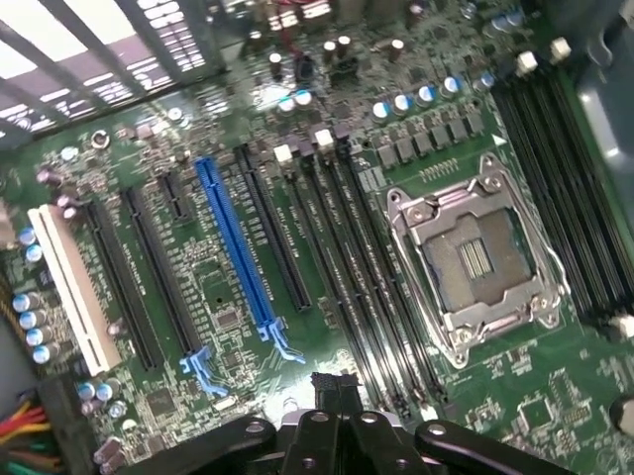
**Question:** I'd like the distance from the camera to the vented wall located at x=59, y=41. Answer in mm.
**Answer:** approx. 145 mm

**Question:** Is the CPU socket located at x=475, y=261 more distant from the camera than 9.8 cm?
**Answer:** yep

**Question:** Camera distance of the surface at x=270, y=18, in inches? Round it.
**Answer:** approx. 8 in

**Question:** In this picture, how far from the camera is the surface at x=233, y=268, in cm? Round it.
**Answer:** approx. 20 cm

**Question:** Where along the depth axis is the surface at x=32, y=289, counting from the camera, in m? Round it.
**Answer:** approx. 0.20 m

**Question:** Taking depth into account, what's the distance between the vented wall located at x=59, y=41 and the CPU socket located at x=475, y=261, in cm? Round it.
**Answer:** approx. 21 cm

